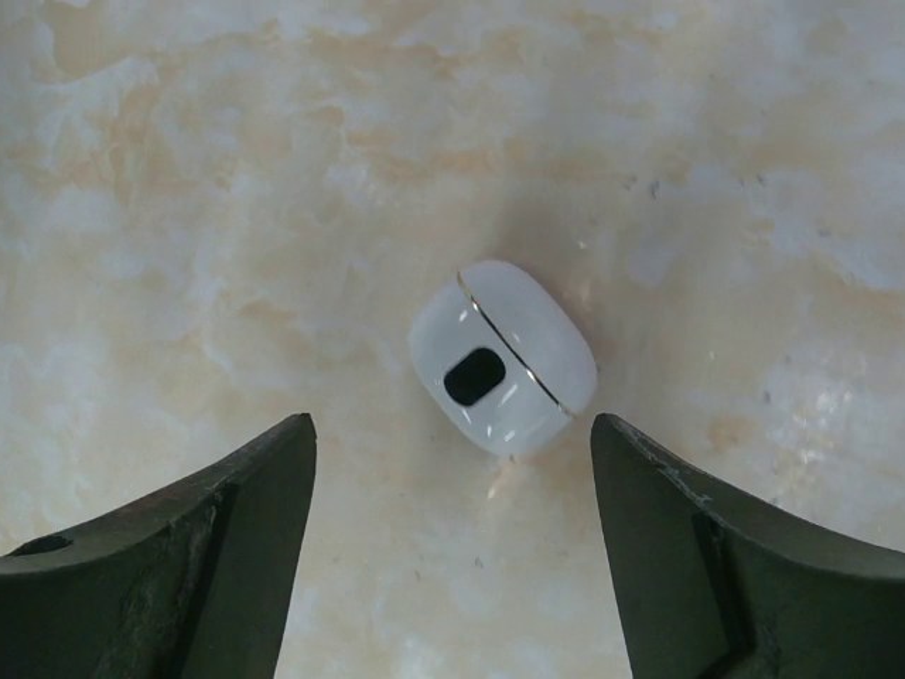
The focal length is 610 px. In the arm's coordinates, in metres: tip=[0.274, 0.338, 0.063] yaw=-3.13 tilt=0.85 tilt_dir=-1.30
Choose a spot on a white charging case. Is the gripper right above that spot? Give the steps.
White charging case: at (501, 352)
Going straight down, the gripper lands at: (478, 412)
Offset right in the picture ≈ 0.006 m
Offset up in the picture ≈ 0.017 m
Picture right, in the arm's axes = (cos(yaw), sin(yaw)) = (cos(-3.13), sin(-3.13)) = (-1.000, -0.012)
Picture up, in the arm's axes = (-sin(yaw), cos(yaw)) = (0.012, -1.000)
Move = offset right · picture right + offset up · picture up = 0.006 · (-1.000, -0.012) + 0.017 · (0.012, -1.000) = (-0.006, -0.017) m
Target = tip + move = (0.274, 0.338) + (-0.006, -0.017) = (0.268, 0.321) m
Distance to move = √((-0.006)² + (-0.017)²) = 0.018 m
Lined up (within 0.02 m)? 0.018 < 0.02, so yes
